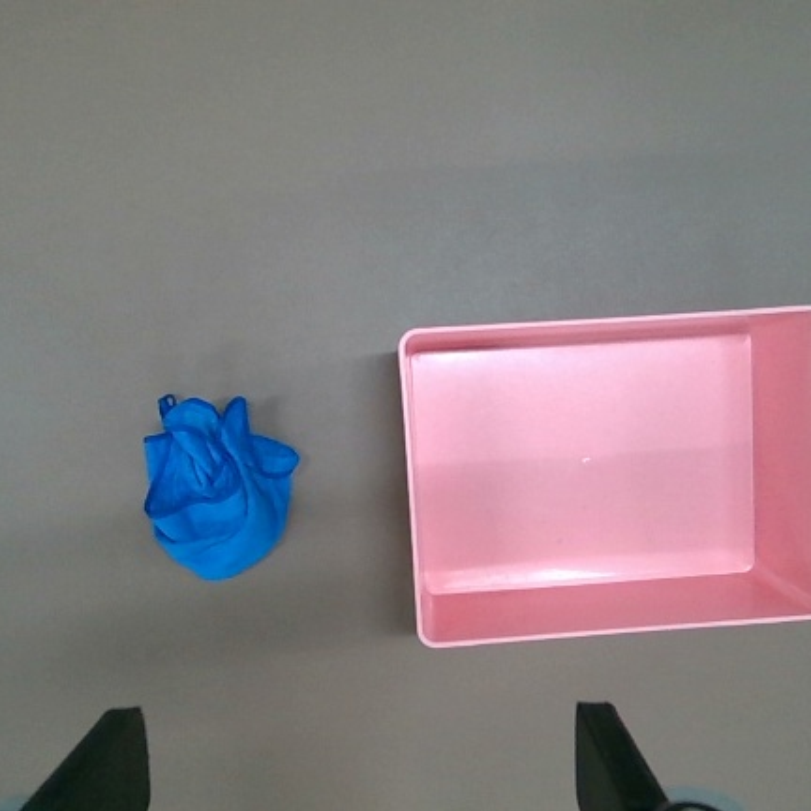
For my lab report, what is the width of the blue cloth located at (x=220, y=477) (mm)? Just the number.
116

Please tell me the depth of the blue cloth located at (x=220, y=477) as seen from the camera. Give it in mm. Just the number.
599

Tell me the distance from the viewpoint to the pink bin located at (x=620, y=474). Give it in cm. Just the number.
64.4

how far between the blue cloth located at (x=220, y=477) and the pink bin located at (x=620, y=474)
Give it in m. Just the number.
0.345

